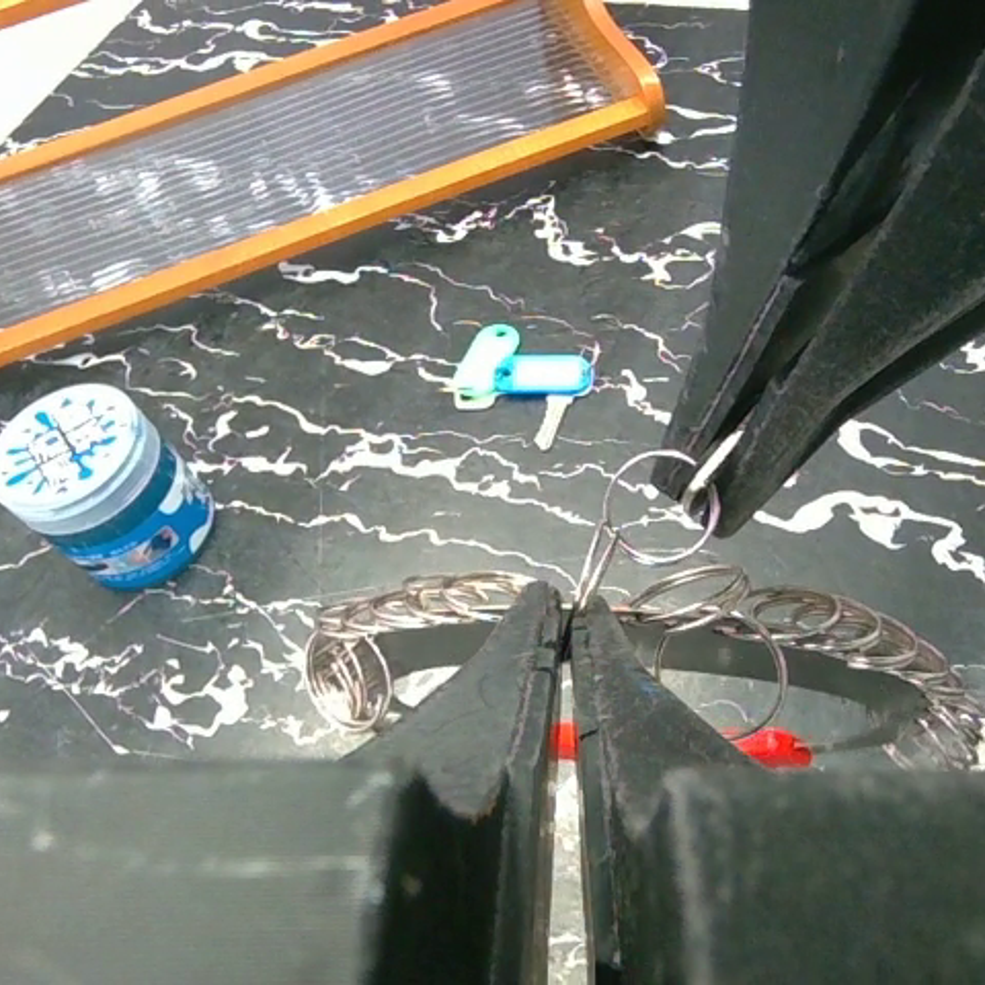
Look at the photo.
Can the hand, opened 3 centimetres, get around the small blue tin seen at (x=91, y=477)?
no
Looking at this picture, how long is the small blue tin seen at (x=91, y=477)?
Approximately 9.1 centimetres.
